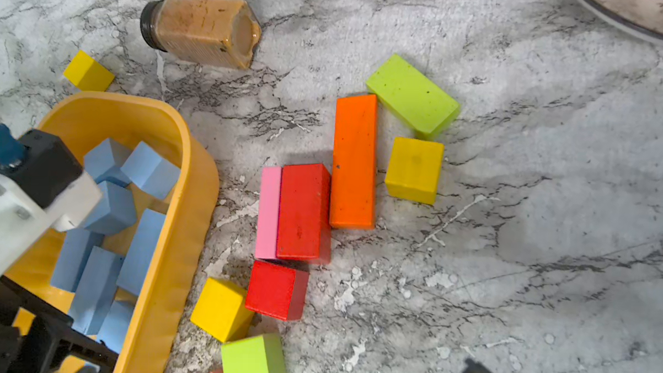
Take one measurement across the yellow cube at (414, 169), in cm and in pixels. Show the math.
Actual size ≈ 3.0 cm
Opposite edges: (388, 165), (439, 174)
Size in pixels = √((439 - 388)² + (174 - 165)²) = 52 px
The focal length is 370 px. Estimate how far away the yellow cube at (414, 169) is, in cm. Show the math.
Depth = focal length × actual size / size in pixels = 370 × 3.0 / 52 = 21.3 cm
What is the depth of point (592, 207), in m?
0.216
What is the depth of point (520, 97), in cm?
24.9
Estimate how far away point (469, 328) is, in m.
0.219
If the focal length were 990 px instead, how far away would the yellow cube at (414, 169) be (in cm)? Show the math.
Depth = focal length × actual size / size in pixels = 990 × 3.0 / 52 = 57.1 cm
